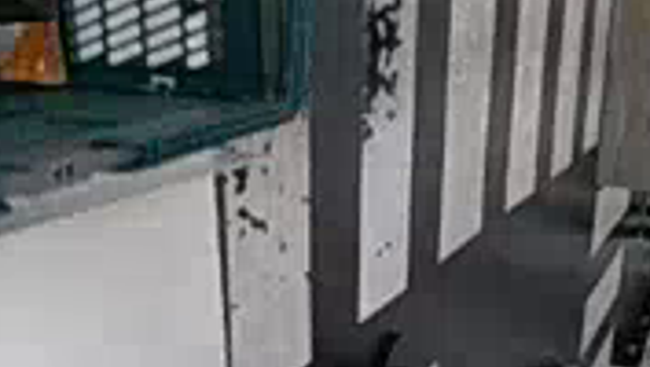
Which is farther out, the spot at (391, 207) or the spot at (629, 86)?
The spot at (629, 86)
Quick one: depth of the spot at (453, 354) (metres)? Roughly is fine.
Approx. 3.6 meters
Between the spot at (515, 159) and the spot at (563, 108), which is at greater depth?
The spot at (563, 108)
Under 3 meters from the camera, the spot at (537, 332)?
No
